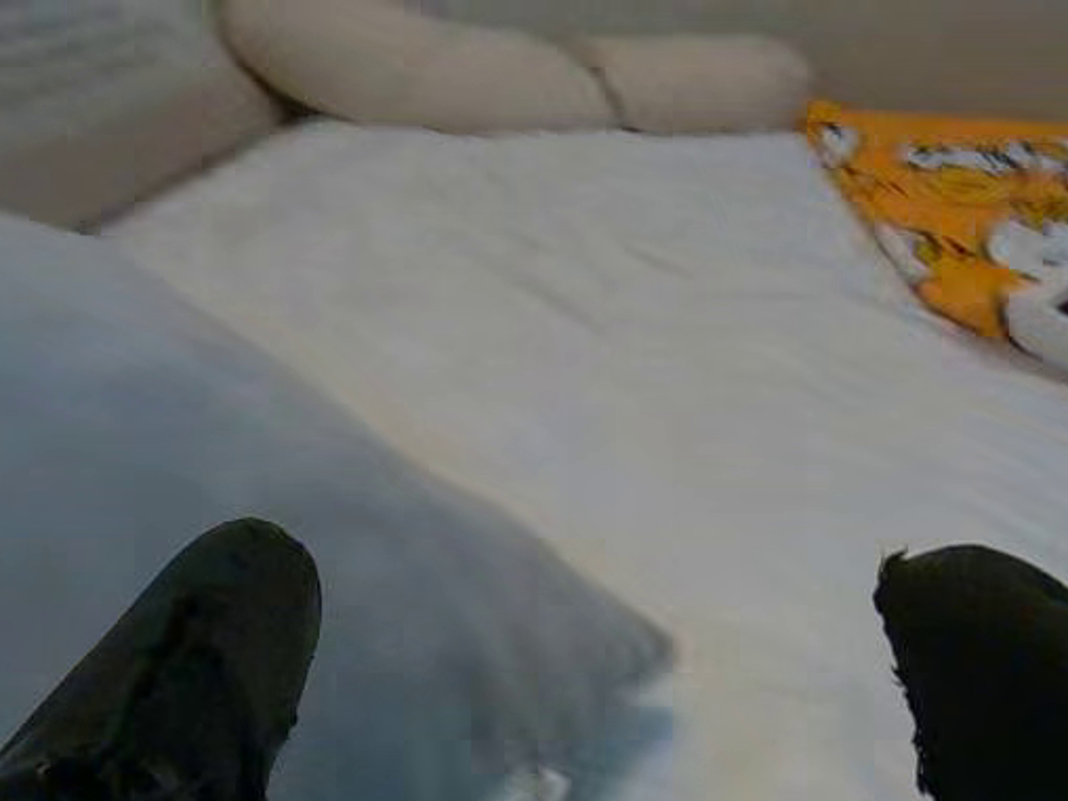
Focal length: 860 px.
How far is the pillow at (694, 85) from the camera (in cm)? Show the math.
Real size ≈ 25.2 cm
Edge pixels: (606, 85), (808, 85)
Apparent size = 808 − 606 = 202 px
Depth = focal length × real size / apparent size = 860 × 25.2 / 202 = 107.3 cm
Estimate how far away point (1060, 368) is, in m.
0.55
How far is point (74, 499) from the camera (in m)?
0.21
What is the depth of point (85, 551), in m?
0.20
